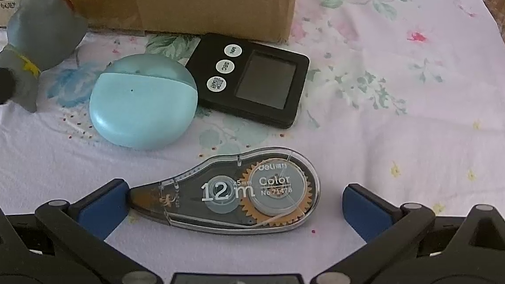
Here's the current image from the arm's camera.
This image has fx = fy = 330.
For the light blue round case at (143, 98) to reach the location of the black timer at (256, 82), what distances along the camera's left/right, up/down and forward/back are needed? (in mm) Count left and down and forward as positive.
-56, -10, 29

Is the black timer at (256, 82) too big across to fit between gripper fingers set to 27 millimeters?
yep

